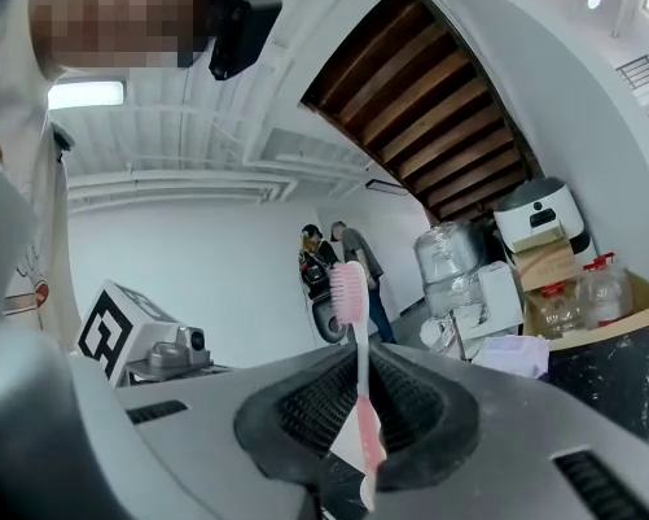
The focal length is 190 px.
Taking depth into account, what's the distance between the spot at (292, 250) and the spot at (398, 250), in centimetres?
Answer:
209 cm.
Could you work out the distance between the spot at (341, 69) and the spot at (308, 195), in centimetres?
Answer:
187 cm.
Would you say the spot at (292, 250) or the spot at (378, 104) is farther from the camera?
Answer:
The spot at (292, 250).
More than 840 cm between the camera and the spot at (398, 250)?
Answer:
No.
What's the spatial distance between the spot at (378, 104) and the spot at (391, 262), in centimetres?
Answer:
264 cm.
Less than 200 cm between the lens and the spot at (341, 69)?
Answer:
Yes.
